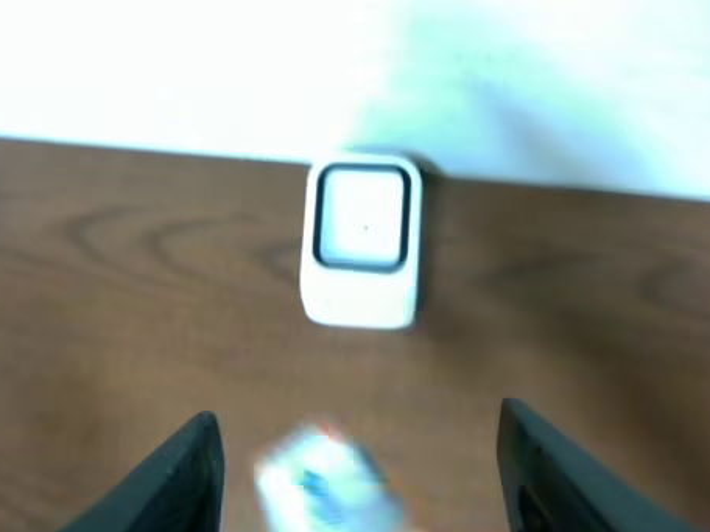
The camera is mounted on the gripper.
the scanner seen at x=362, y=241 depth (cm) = 38.2
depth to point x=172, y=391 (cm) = 41.8
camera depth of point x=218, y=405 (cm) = 41.1
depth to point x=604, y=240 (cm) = 44.7
